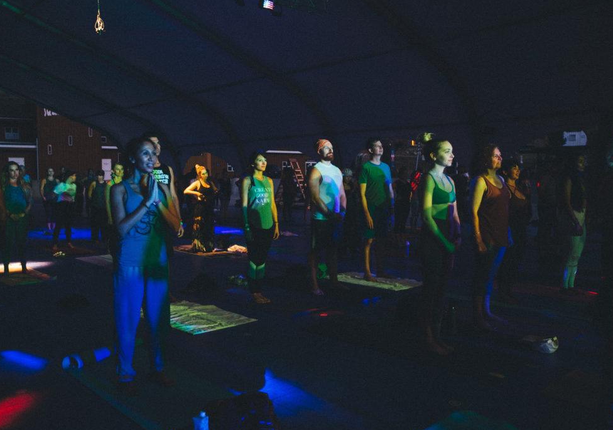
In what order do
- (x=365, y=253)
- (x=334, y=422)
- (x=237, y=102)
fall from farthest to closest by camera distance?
(x=237, y=102) → (x=365, y=253) → (x=334, y=422)

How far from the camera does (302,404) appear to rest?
3214 millimetres

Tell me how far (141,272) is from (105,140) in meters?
43.3

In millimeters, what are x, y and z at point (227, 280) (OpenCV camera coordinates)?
(-1265, 1059, 7266)

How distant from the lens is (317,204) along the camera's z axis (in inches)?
240

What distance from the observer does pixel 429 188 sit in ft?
13.5

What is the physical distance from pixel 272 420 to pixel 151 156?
78.0 inches

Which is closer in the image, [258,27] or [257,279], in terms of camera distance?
[257,279]

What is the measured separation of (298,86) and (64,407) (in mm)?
11030

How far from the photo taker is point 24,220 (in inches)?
288

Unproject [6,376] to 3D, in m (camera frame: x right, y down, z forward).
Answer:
(-2.42, 1.31, 3.65)

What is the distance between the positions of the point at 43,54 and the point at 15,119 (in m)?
30.4

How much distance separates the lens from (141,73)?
1454cm

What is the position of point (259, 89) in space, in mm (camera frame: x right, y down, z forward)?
(-1409, -3783, 13619)

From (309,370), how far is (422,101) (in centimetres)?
904

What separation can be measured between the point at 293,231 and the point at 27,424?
37.0 feet

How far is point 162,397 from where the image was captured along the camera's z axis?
3262 millimetres

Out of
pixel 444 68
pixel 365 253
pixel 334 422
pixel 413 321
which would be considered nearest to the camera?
pixel 334 422

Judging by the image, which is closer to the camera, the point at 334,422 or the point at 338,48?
the point at 334,422

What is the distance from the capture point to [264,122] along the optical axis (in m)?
15.4

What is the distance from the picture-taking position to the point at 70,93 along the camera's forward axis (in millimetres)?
17707

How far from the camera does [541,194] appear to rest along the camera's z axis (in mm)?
7966
